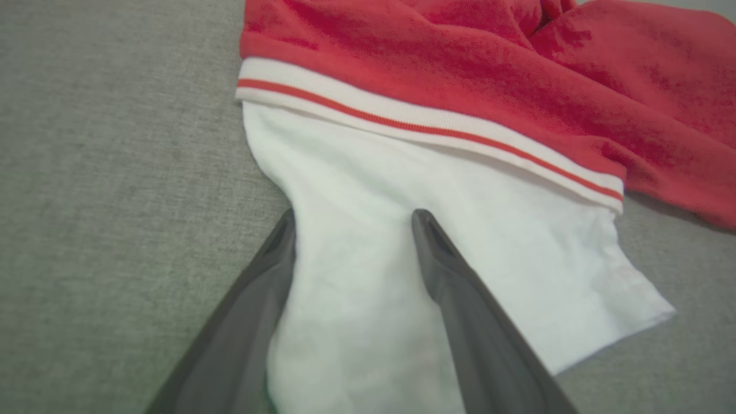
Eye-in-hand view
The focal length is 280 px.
How far back from the lens is the shirt @ (517, 85)? I need it in millimetres. Answer in JSON. Answer: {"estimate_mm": 126}
Where along the depth axis is point (491, 318), counting from the camera? I need it in millimetres. Answer in JSON. Answer: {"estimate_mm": 62}
Find the distance between point (356, 71) and the camera. I need it in millimetres. Answer in JSON. Answer: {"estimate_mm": 121}
What is the direct line distance between the shirt @ (517, 85) and point (356, 71)? I need it in millimetres. Answer in JSON. Answer: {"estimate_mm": 73}
Could you estimate how far point (486, 211) is from the camera? I need it in millimetres. Answer in JSON. Answer: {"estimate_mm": 117}
